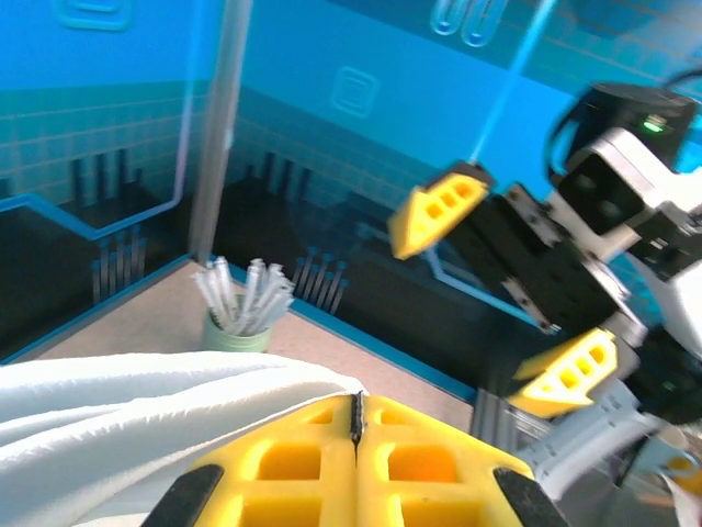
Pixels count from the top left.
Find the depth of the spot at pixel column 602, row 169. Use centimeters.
About 21.4 centimeters
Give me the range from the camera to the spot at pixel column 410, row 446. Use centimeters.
About 6.9 centimeters
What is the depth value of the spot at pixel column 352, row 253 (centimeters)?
About 91.6 centimeters
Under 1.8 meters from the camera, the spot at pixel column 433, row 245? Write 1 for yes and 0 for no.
1
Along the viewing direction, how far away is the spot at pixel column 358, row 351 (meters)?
About 0.916 meters
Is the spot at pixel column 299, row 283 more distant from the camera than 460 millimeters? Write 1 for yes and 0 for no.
1
